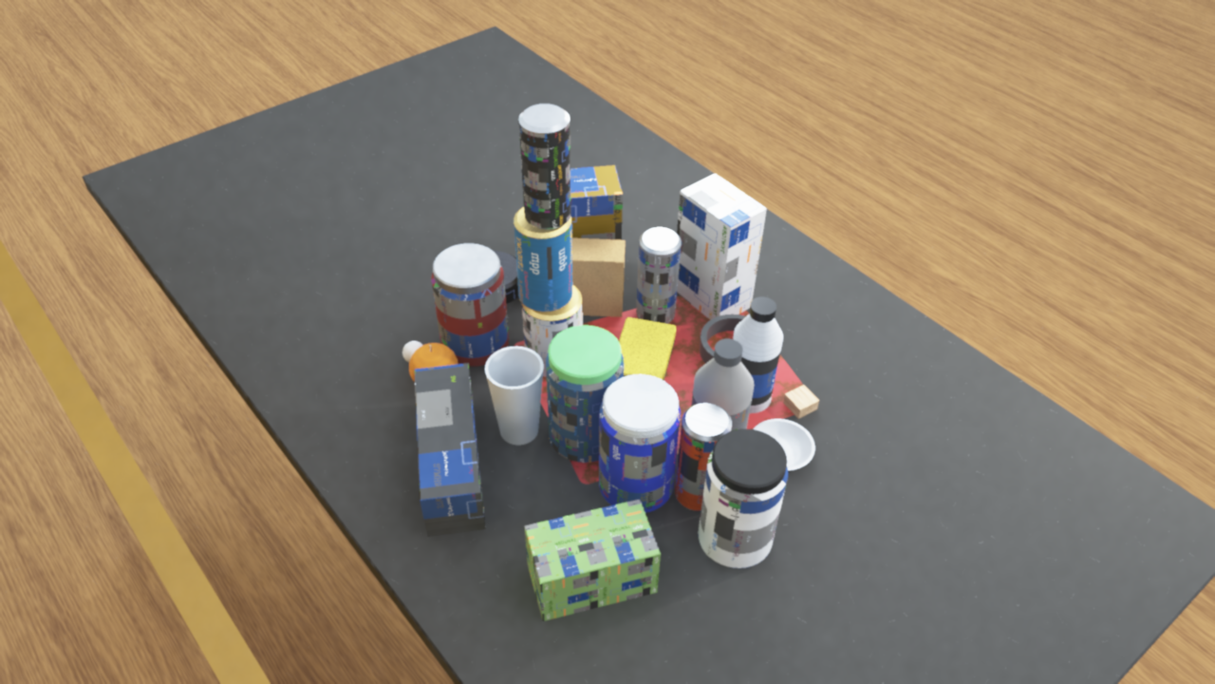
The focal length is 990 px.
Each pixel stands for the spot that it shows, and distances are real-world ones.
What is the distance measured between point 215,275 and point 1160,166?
287.6cm

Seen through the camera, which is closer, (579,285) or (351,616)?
(579,285)

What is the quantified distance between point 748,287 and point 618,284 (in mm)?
176

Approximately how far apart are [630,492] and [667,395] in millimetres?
122

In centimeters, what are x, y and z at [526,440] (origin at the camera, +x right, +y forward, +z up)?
(-9.7, 119.3, -11.8)

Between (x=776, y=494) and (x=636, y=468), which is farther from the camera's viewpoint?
(x=636, y=468)

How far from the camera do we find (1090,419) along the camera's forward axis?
236.8 cm

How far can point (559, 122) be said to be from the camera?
1.030m

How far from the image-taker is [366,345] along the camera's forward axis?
1.311 m

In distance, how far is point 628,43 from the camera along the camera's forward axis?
3.601 m

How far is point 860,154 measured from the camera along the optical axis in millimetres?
3128

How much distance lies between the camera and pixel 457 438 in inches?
43.84

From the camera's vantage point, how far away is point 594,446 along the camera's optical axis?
1.153 meters

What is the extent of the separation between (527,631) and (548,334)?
0.360 m

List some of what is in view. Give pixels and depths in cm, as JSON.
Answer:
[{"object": "box", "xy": [719, 246], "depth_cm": 126.0}, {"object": "can", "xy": [698, 450], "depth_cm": 105.1}]

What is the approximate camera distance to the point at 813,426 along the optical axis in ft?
4.013

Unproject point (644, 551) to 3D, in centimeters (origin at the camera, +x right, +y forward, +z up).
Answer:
(3.7, 100.6, -21.2)

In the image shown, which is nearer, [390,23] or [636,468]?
[636,468]
